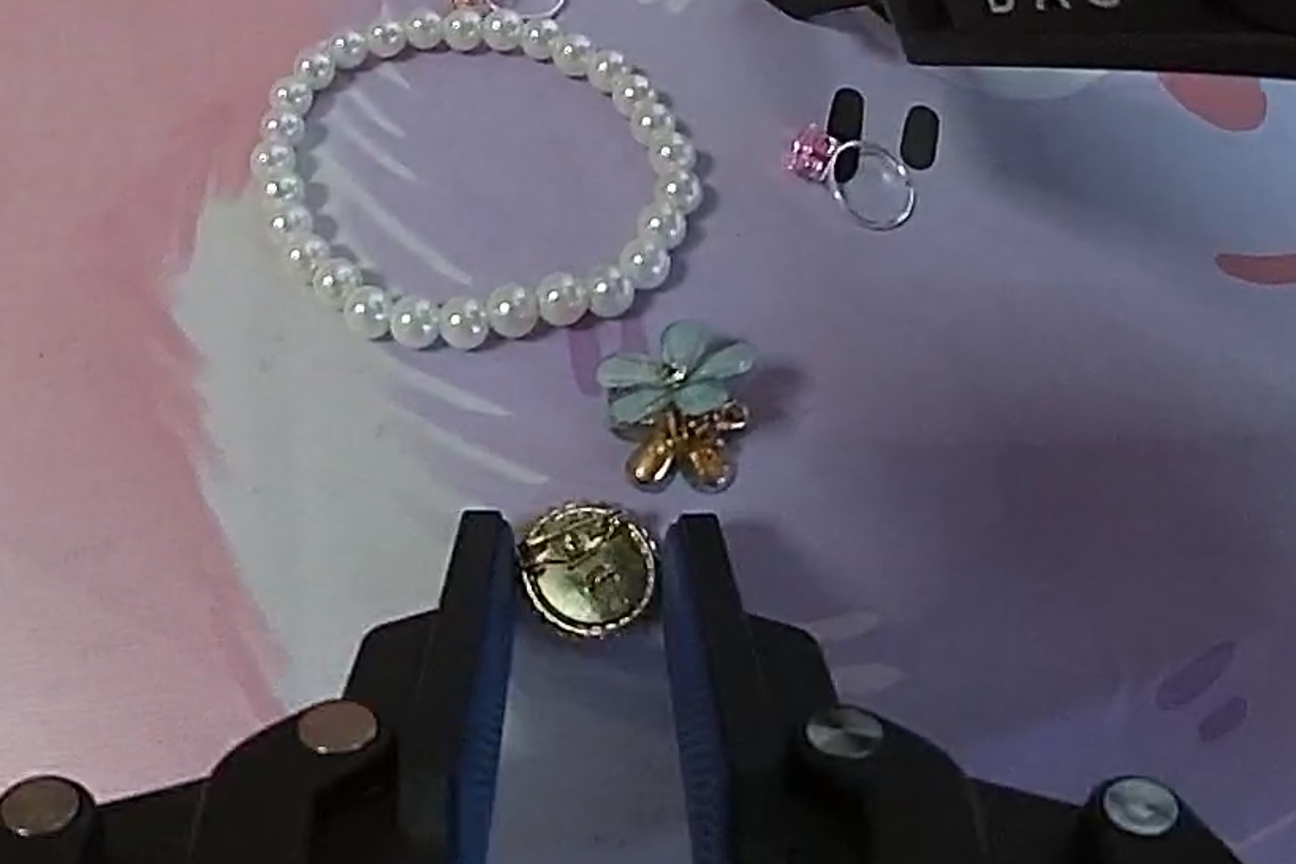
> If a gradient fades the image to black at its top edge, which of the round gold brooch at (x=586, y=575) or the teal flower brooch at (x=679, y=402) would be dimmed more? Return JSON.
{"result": "the teal flower brooch"}
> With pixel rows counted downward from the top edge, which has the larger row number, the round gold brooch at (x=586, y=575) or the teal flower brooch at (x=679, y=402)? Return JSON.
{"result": "the round gold brooch"}
